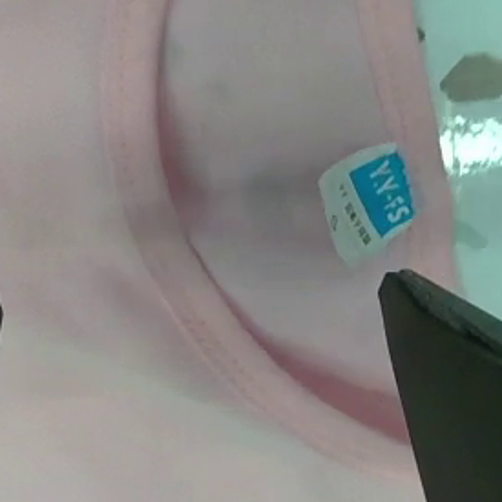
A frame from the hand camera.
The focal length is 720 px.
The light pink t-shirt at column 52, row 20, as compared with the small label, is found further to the left in the image.
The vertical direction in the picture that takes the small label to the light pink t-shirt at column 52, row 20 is up.
